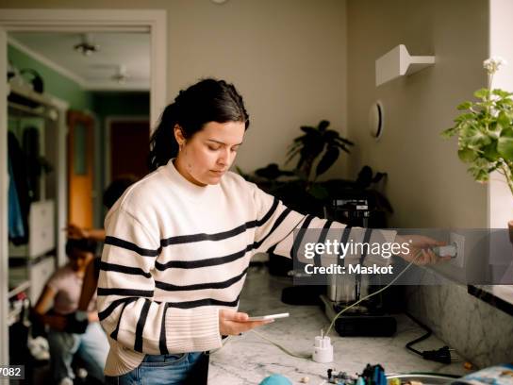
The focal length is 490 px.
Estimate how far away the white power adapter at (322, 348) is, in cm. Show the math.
Edge pixels: (322, 329), (322, 363)
True size ≈ 8.2 cm
Size in pixels = 363 − 329 = 34 px
Distance = focal length × true size ÷ size in pixels = 490 × 8.2 ÷ 34 = 118.2 cm
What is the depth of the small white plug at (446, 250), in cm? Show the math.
Edge pixels: (433, 251), (457, 247)
True size ≈ 6.3 cm
Size in pixels = √((457 − 433)² + (251 − 247)²) = 24 px
Distance = focal length × true size ÷ size in pixels = 490 × 6.3 ÷ 24 = 128.6 cm
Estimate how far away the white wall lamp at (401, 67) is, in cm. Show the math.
Edge pixels: (375, 79), (435, 56)
True size ≈ 19.3 cm
Size in pixels = √((435 − 375)² + (79 − 56)²) = 64 px
Distance = focal length × true size ÷ size in pixels = 490 × 19.3 ÷ 64 = 147.8 cm
